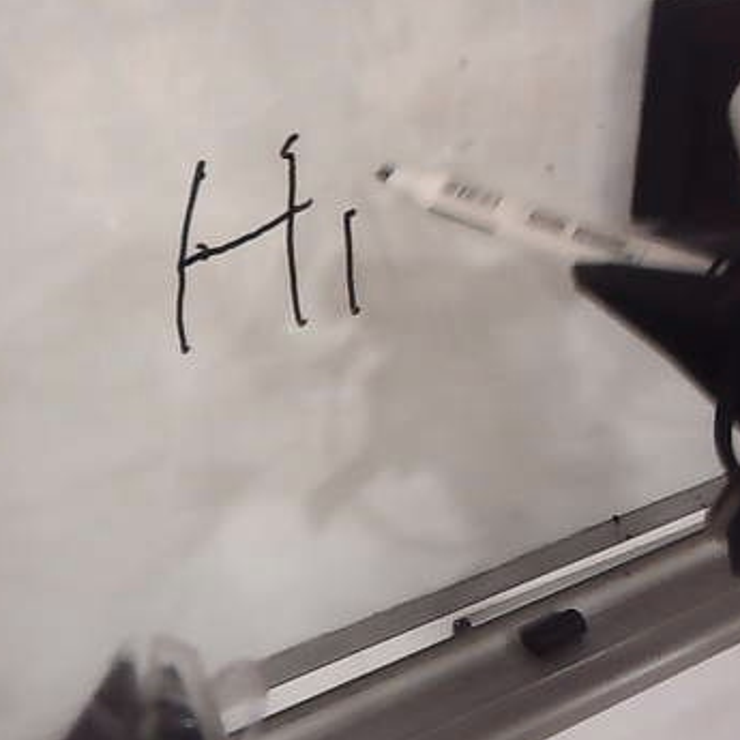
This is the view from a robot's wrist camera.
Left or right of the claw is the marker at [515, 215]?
I'd say right.
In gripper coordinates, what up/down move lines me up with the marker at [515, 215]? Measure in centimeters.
Move 5.7 cm down.
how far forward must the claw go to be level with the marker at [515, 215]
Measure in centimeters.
24.4 cm from the fingertips.
